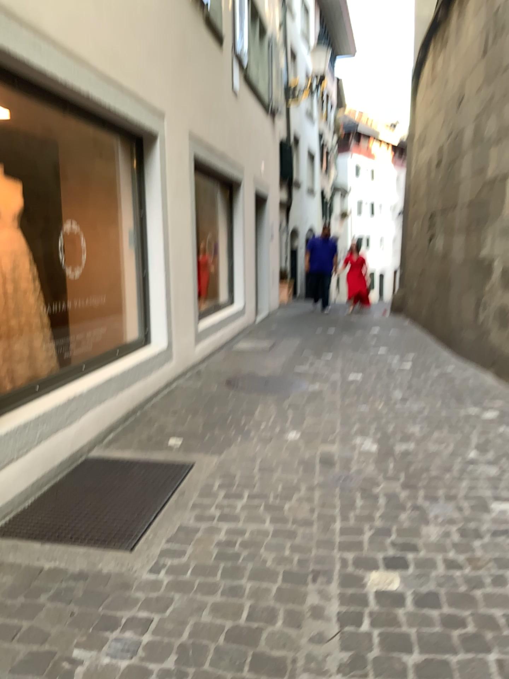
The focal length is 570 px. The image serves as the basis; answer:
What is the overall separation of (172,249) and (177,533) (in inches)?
110

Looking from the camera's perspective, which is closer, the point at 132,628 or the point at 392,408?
the point at 132,628

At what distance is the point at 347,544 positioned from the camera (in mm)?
2342

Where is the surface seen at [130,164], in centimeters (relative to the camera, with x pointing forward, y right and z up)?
(455, -99, 134)

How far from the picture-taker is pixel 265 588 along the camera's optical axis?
2.04m

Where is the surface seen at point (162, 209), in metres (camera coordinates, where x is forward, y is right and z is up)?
(4.59, -0.74, 0.99)

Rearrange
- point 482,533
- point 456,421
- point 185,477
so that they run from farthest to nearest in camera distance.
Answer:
point 456,421, point 185,477, point 482,533

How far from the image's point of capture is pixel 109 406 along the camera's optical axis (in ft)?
12.0

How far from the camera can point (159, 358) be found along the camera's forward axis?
4555 millimetres

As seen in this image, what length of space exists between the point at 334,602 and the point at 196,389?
2904mm

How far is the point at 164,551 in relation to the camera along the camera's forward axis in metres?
2.31

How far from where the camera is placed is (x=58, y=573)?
2174 mm

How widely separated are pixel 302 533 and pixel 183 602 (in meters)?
0.68

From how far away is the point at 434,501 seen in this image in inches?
105

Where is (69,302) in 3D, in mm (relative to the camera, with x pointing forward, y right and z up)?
(3488, -1130, 182)

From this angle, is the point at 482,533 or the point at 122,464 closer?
the point at 482,533

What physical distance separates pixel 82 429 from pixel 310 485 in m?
1.35

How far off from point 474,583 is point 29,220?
356cm

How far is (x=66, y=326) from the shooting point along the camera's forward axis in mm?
3449

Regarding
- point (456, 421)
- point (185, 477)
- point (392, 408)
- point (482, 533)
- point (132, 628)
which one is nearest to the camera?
point (132, 628)

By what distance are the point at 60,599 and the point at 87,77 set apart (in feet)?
9.01

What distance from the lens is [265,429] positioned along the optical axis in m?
3.80

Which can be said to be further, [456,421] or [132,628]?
[456,421]
